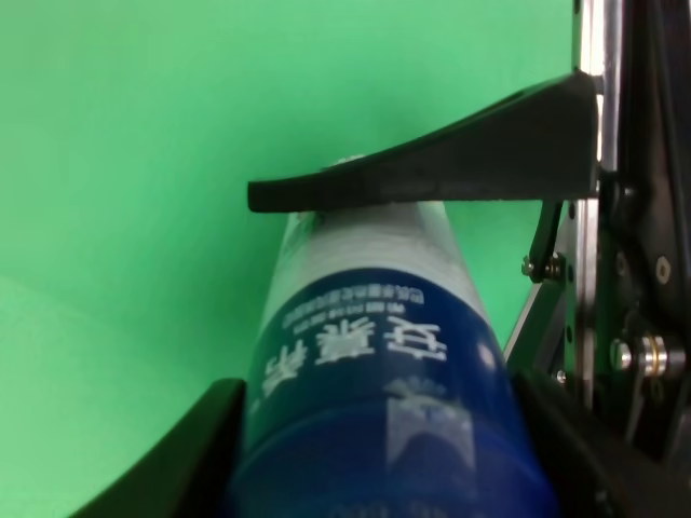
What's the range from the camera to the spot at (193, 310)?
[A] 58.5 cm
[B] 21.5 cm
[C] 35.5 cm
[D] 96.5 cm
C

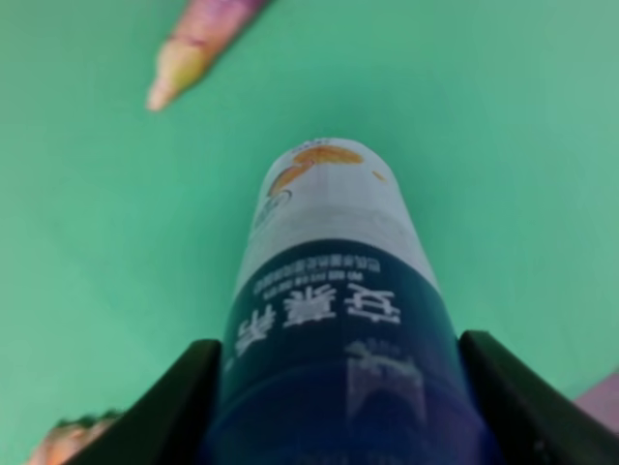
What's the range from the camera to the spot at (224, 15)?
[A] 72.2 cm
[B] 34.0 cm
B

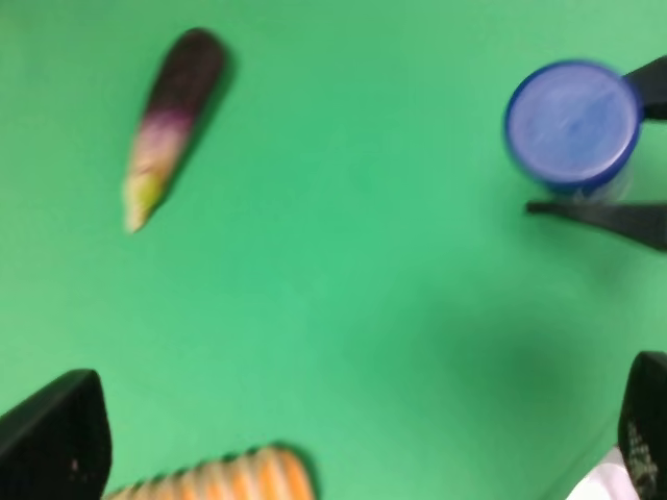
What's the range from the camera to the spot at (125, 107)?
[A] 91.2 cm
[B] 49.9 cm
B

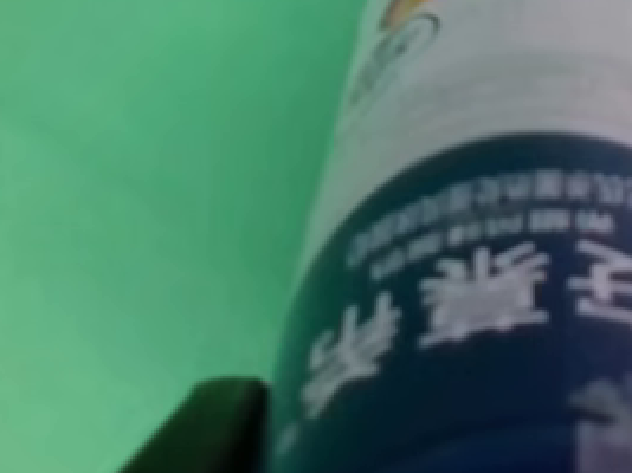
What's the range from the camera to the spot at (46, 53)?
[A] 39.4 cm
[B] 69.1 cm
A

